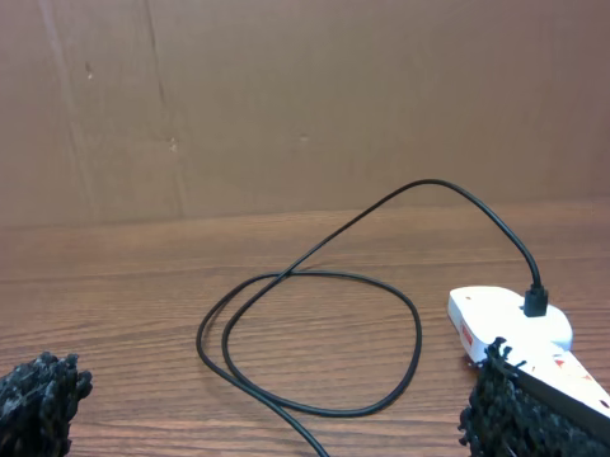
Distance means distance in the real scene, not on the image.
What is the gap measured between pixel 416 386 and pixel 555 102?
0.467 metres

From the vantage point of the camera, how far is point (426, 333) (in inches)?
15.06

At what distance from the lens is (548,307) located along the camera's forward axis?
0.315 meters

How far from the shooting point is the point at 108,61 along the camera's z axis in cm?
54.5

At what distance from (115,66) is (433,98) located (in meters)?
0.441

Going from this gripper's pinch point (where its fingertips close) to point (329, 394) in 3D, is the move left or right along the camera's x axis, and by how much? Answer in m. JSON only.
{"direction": "right", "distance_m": 0.026}

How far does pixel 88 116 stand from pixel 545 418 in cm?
64.4

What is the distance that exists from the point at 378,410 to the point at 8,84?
2.072 feet

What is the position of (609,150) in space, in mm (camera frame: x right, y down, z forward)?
(433, -112, 614)

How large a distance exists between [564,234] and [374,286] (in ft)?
0.888

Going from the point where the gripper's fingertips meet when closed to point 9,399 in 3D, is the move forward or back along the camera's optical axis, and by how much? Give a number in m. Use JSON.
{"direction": "back", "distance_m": 0.027}

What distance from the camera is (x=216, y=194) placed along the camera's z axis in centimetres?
63.0

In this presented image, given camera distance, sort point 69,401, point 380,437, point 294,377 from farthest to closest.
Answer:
point 294,377
point 380,437
point 69,401

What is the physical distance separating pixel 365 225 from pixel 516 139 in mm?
250

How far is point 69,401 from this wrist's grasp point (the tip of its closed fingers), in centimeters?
4.7

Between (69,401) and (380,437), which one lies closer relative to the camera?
(69,401)

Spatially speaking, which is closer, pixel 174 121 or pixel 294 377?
pixel 294 377

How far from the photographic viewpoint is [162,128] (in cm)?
58.6

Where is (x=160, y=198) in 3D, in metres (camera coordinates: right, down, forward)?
(-0.225, -0.047, 0.630)

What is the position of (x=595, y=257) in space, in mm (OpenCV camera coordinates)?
(329, 33, 488)

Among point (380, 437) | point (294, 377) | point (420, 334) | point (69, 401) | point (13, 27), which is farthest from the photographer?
point (13, 27)

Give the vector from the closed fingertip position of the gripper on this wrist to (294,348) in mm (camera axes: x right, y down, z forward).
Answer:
(-3, 73, 276)

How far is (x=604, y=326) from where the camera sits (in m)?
0.382

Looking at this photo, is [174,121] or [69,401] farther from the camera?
[174,121]

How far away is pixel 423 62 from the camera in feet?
1.827

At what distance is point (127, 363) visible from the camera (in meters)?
0.358

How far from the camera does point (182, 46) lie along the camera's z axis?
541mm
